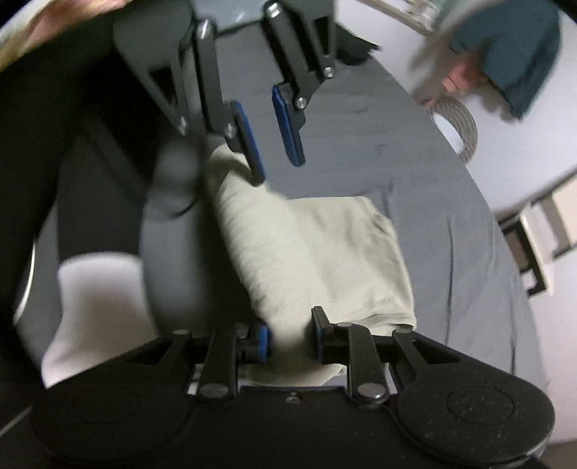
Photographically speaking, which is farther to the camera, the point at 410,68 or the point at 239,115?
the point at 410,68

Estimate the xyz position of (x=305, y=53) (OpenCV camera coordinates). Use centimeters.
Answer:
(0.7, -11.6, 12.6)

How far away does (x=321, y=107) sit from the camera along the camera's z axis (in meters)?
0.380

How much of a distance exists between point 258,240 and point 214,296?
103 millimetres

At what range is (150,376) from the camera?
0.060m

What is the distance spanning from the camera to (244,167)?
15.6 centimetres

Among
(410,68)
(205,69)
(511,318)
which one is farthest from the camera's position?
(410,68)

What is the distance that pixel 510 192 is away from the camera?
1179mm

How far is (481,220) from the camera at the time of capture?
48.2cm

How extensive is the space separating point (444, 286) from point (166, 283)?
0.359 metres

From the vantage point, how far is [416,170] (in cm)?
42.7

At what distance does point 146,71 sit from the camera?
8.6 centimetres

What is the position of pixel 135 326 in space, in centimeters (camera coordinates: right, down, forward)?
(-12.8, 6.1, 18.3)

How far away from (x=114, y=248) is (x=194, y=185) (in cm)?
9.9

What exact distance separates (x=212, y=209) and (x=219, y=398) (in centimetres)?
21.4

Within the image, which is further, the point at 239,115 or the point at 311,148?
the point at 311,148

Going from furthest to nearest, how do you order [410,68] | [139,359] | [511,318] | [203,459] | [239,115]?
[410,68]
[511,318]
[239,115]
[139,359]
[203,459]

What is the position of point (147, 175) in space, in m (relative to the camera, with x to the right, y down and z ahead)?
(-0.143, -0.074, 0.226)

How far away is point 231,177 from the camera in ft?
0.496

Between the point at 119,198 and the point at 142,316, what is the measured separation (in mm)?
110

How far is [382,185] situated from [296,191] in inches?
5.71

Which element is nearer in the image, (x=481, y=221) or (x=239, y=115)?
(x=239, y=115)

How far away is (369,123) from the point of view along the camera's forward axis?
1.374 feet
